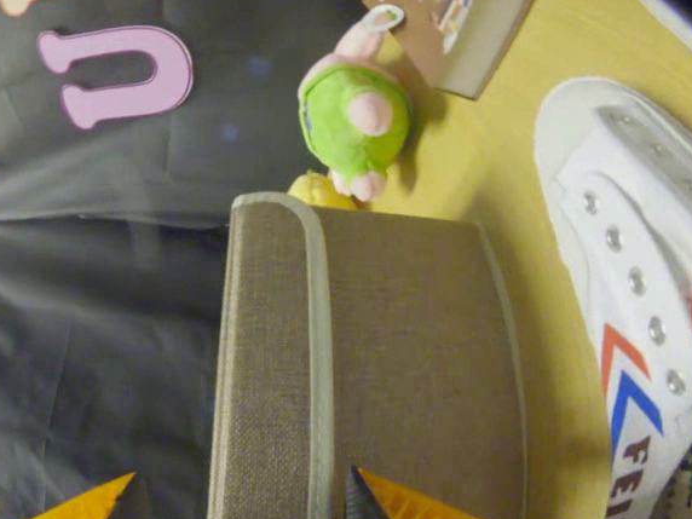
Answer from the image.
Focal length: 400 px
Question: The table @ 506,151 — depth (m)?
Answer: 0.257 m

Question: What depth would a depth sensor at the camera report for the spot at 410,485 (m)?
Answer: 0.154 m

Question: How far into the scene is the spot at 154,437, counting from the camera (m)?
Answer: 0.683 m

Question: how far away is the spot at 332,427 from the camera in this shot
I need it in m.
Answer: 0.157 m

